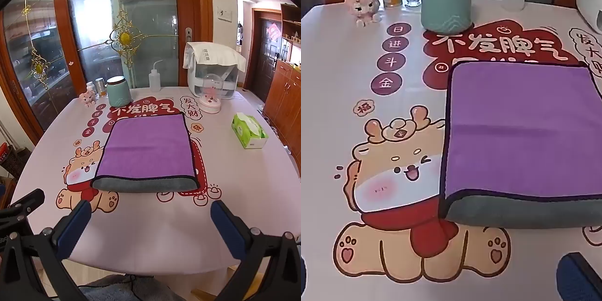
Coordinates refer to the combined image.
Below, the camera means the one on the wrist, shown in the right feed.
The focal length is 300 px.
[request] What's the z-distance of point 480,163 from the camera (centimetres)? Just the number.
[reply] 40.6
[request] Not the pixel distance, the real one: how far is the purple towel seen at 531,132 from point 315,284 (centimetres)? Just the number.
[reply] 36.4
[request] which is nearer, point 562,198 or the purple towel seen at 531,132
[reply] point 562,198
